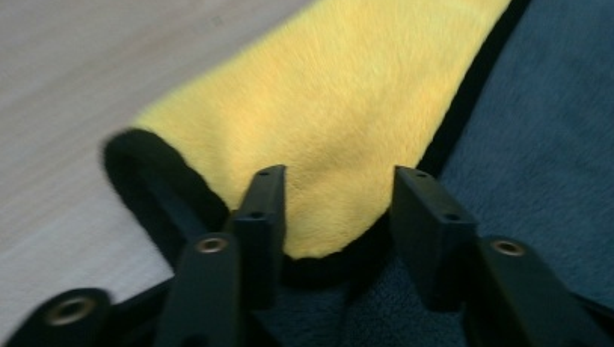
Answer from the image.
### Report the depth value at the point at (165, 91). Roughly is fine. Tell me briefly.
About 15 centimeters from the camera.

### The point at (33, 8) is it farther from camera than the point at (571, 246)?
yes

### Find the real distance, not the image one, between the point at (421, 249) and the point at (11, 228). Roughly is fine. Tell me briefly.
Approximately 14 centimeters.

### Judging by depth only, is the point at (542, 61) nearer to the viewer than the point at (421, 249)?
no

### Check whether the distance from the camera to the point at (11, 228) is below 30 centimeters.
yes

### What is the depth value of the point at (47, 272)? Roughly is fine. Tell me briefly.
Depth: 11 centimeters.

